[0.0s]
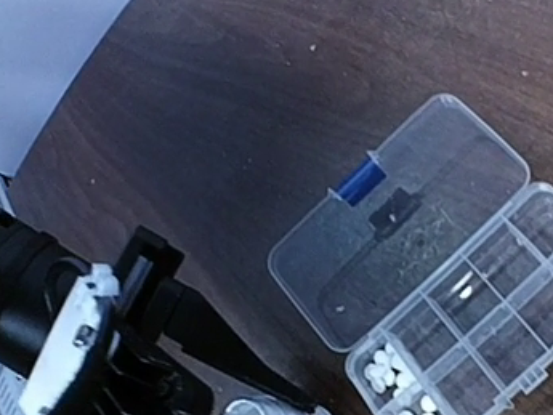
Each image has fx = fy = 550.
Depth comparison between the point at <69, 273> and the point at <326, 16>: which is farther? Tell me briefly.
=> The point at <326, 16>, by depth.
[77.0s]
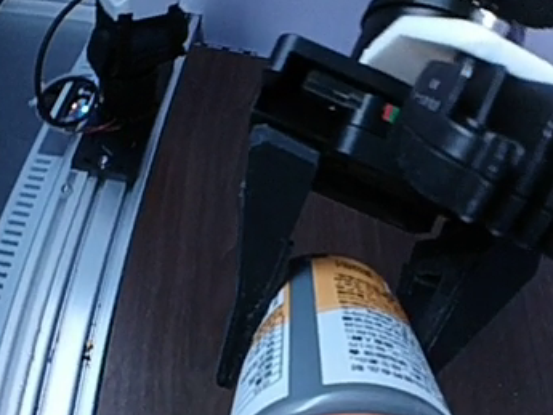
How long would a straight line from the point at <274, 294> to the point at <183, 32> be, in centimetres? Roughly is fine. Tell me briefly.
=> Around 41 centimeters, point to point.
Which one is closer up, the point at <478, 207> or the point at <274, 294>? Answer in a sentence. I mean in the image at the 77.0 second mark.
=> The point at <478, 207> is the nearer one.
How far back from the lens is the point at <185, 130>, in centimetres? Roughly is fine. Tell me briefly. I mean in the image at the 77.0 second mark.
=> Estimated at 59 centimeters.
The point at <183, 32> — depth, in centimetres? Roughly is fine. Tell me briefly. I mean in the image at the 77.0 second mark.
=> About 51 centimeters.
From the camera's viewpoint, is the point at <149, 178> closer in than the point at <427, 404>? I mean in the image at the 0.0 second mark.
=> nope
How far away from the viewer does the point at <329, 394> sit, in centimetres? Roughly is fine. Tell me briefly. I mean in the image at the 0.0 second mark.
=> Looks like 26 centimeters.
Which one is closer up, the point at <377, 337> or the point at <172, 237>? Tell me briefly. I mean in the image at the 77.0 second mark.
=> Looks like the point at <377, 337>.
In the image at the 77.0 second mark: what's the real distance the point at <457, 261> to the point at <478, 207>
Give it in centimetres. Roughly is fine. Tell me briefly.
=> Close to 8 centimeters.
